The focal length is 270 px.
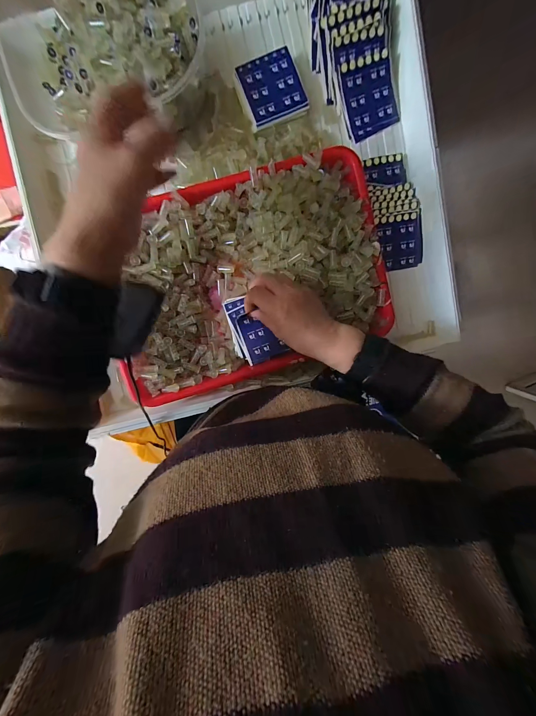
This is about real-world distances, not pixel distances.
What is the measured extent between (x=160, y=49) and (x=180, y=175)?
12.2cm

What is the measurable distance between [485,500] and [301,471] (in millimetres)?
220

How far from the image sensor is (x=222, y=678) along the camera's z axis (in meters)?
0.115

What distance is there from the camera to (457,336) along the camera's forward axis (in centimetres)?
42.2

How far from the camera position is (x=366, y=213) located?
0.373 m

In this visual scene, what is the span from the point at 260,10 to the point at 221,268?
0.374m

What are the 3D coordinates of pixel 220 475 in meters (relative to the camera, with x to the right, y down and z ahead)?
(-0.034, 0.083, 0.195)

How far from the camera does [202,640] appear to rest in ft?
0.412

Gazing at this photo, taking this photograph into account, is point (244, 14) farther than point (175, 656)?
Yes

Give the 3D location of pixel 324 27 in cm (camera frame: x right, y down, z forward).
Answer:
(7.5, -43.4, 36.0)

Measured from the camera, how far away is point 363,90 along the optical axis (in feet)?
1.285

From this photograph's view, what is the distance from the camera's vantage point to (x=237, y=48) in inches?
15.50

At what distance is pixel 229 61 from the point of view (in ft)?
1.290

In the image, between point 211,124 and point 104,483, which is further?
point 211,124

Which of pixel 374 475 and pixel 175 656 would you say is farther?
pixel 374 475

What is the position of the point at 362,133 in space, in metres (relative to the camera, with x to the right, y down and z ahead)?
(0.140, -0.332, 0.405)

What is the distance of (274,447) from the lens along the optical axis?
0.213 m

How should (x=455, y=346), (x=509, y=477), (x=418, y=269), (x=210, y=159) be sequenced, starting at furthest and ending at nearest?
(x=455, y=346) > (x=418, y=269) > (x=210, y=159) > (x=509, y=477)

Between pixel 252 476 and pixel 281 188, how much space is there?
352 millimetres

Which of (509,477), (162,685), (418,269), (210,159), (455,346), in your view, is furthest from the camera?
(455,346)

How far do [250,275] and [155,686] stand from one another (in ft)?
1.274

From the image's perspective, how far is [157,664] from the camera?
119 mm

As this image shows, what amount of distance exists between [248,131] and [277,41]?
148mm
